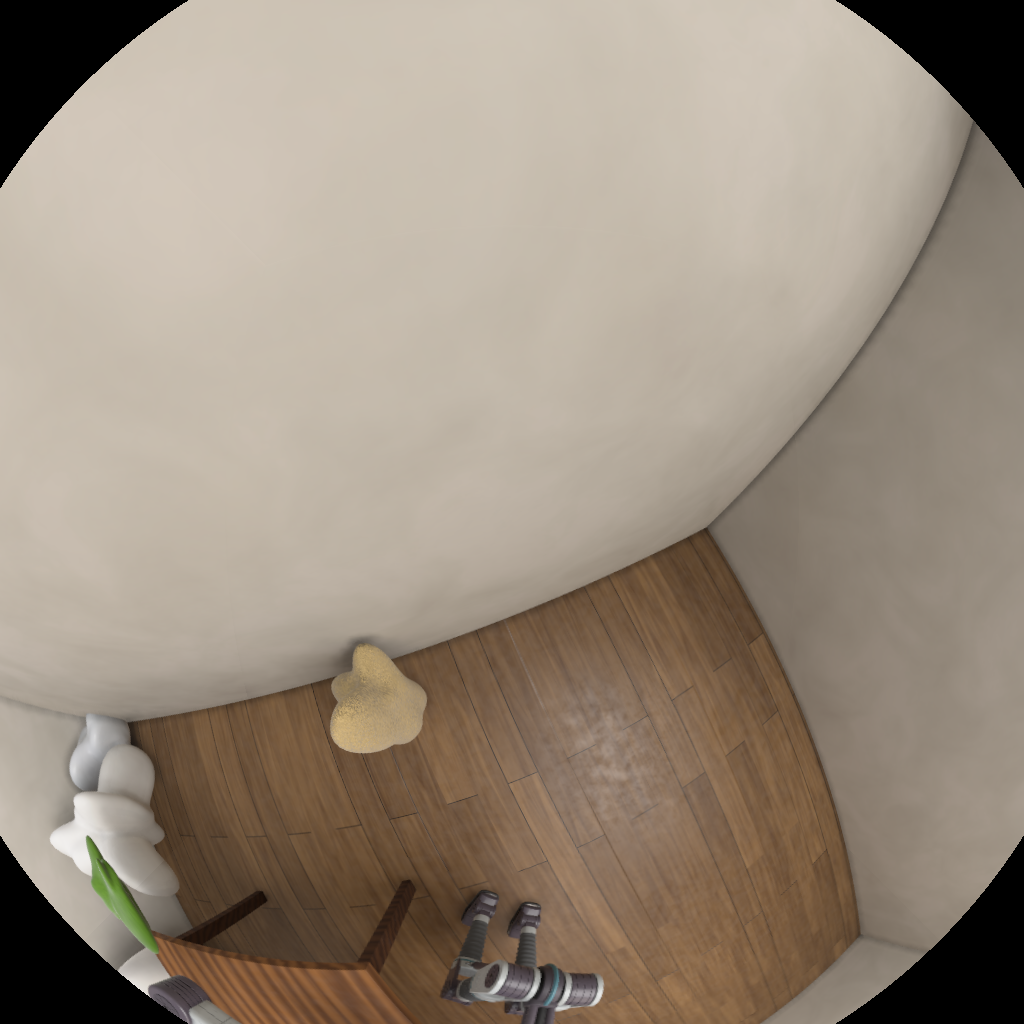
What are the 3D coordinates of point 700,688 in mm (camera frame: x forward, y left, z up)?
(1377, -859, -804)

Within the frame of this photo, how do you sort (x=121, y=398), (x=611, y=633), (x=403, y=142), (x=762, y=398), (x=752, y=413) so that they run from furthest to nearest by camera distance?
(x=611, y=633) > (x=752, y=413) > (x=762, y=398) > (x=121, y=398) > (x=403, y=142)

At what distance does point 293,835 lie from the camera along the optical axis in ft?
3.032

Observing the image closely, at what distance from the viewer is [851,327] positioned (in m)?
0.579

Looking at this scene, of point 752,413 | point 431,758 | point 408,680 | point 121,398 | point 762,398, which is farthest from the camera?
point 431,758

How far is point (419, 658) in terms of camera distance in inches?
55.29

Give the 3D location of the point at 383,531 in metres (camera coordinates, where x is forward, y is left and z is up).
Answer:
(0.560, 0.206, -0.031)

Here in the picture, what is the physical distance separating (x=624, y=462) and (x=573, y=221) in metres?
0.510

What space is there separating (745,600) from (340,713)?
6.060ft

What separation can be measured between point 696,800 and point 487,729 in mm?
1012

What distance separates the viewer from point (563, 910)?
0.851 meters

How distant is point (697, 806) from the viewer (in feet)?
3.586

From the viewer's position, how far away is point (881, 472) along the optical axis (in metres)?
0.776

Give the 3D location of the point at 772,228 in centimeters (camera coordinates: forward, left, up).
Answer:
(29.1, -34.7, 37.7)

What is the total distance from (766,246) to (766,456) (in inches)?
42.59

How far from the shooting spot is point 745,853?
36.45 inches

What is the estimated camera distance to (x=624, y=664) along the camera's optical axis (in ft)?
4.705

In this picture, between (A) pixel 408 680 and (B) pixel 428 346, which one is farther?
(A) pixel 408 680

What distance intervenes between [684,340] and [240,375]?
0.544m

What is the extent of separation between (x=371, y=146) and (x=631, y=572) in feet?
5.671

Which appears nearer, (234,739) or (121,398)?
(121,398)

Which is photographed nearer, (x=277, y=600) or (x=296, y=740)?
(x=277, y=600)

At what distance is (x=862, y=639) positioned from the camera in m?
0.934
